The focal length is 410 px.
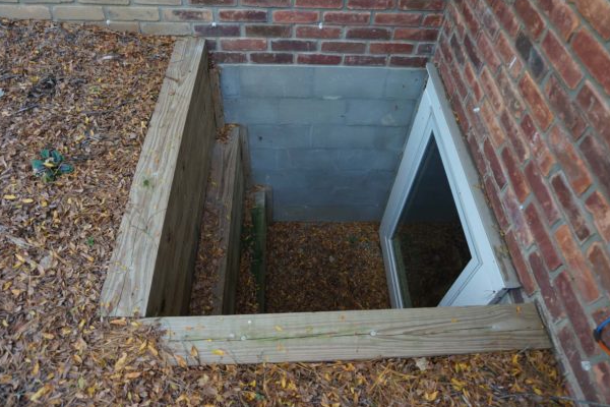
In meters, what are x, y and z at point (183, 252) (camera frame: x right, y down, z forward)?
(-0.56, 0.23, 1.90)

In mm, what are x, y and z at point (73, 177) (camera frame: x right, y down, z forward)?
(-928, -104, 1648)

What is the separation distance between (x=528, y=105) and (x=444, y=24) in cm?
107

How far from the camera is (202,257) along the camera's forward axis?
219cm

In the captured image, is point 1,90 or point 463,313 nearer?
point 463,313

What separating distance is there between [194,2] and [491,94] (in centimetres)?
163

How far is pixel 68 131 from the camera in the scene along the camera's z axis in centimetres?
180

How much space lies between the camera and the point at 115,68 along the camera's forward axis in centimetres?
214

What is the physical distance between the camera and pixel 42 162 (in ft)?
5.42

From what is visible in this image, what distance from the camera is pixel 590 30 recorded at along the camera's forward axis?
1.24 m

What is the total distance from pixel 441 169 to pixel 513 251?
89 centimetres

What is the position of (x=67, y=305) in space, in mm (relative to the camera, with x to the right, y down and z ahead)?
(-776, 334, 1342)

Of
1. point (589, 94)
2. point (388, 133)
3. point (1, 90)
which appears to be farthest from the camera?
point (388, 133)

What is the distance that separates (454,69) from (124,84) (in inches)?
69.2

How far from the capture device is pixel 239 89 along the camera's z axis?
2.69m

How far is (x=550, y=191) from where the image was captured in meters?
1.41

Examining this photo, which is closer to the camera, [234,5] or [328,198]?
[234,5]

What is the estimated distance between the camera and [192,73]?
2.18 metres

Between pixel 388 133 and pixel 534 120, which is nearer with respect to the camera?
pixel 534 120

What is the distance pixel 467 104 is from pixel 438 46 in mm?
580

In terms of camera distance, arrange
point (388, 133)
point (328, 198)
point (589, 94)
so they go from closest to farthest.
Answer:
point (589, 94) → point (388, 133) → point (328, 198)

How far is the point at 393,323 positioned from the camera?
143 cm

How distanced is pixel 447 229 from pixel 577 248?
112 cm
